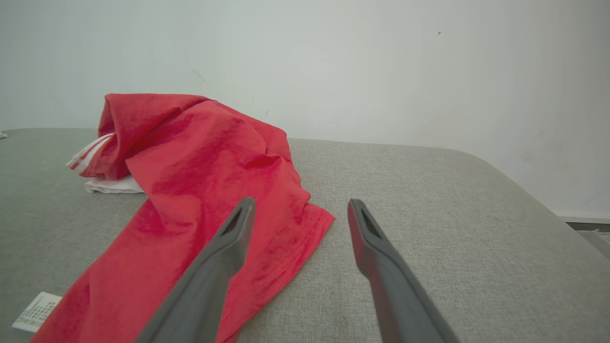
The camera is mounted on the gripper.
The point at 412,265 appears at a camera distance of 19.5 centimetres.
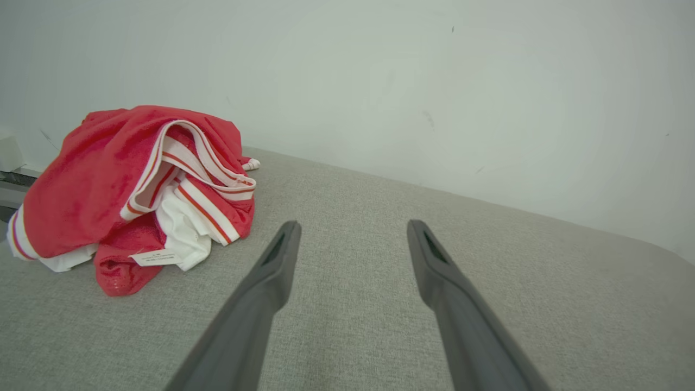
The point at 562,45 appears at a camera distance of 48.6 centimetres.
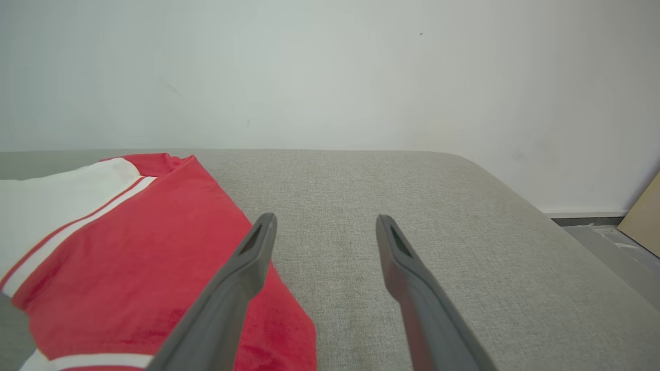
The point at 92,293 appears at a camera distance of 15.2 centimetres.
